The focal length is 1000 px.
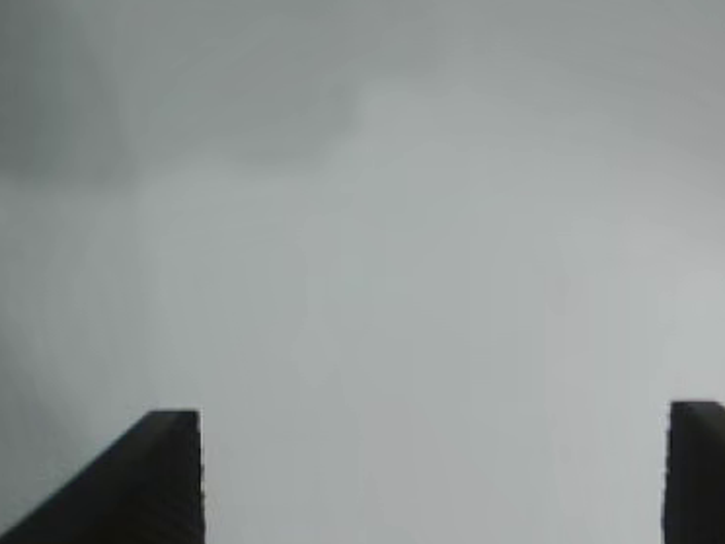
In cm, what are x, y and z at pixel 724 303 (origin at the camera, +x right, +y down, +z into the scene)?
(9.4, 0.8, 24.8)

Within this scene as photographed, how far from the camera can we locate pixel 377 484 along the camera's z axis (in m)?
0.273

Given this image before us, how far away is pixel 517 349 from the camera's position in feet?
0.849

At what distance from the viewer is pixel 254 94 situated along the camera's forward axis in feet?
0.785

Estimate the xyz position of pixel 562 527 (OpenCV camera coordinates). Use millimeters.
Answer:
(56, 71, 274)

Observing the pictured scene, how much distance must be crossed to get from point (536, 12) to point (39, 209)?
13.4 cm

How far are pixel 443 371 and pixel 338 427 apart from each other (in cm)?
3.3

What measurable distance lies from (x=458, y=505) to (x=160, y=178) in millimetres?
121

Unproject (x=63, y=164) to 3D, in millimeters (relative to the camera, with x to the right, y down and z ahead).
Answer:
(-75, -27, 249)

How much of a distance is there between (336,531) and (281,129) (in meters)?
0.114

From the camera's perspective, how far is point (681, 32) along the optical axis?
0.753 ft

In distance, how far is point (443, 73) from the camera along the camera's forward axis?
9.22 inches

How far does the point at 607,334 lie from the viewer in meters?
0.254

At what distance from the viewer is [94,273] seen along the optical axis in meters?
0.258

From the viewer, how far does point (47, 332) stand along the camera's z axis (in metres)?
0.265

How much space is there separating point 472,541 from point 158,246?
0.392 ft

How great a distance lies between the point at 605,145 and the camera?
0.237 m

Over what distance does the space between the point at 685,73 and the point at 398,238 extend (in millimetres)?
82
